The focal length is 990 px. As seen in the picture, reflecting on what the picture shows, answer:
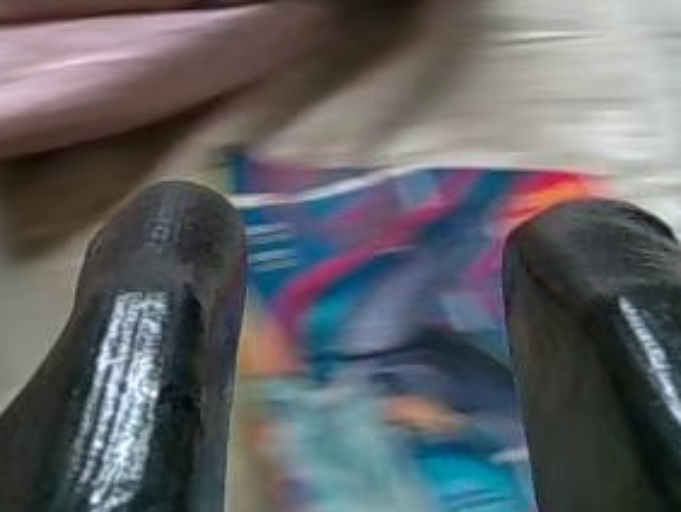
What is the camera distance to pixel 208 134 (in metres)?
0.345

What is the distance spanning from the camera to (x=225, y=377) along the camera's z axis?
0.081 metres

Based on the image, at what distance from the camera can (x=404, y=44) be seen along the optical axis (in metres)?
0.409

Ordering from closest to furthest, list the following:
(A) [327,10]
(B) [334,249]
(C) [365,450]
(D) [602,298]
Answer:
1. (D) [602,298]
2. (C) [365,450]
3. (B) [334,249]
4. (A) [327,10]

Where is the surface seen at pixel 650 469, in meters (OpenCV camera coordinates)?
(0.020, 0.014, 0.064)

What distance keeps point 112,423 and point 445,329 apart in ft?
0.781

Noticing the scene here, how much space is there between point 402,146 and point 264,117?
2.08 inches

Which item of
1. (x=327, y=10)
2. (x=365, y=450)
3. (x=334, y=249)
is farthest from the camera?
(x=327, y=10)

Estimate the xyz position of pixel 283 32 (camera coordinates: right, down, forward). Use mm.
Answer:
(-22, -86, 370)

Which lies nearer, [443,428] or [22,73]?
[443,428]

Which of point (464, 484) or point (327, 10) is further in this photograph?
point (327, 10)

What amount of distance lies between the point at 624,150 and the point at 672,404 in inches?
13.55

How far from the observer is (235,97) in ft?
1.181

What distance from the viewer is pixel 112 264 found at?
0.081 meters

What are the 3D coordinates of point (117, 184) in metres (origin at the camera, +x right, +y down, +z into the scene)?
(-0.075, -0.024, 0.324)

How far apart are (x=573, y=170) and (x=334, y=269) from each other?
0.126m

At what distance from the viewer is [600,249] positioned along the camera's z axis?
0.087 m

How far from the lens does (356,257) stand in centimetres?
30.8

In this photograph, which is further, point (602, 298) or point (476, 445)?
point (476, 445)

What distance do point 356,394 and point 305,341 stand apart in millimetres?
21

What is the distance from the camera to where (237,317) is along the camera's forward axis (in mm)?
94

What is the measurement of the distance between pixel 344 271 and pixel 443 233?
0.142 ft

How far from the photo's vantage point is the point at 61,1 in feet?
1.086
